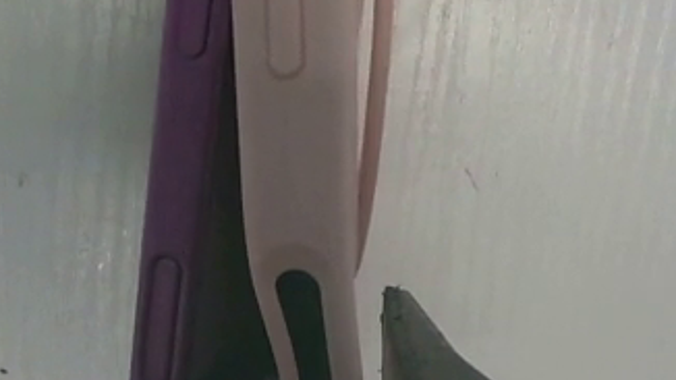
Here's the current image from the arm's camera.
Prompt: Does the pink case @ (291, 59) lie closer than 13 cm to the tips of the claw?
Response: Yes.

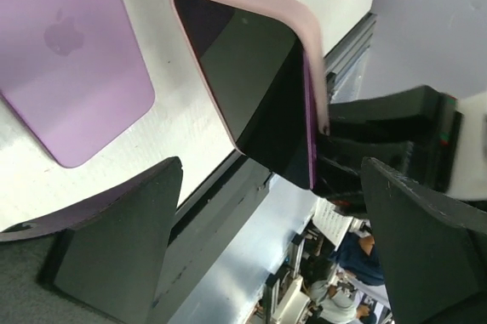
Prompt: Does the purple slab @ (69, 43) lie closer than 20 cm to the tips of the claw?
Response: Yes.

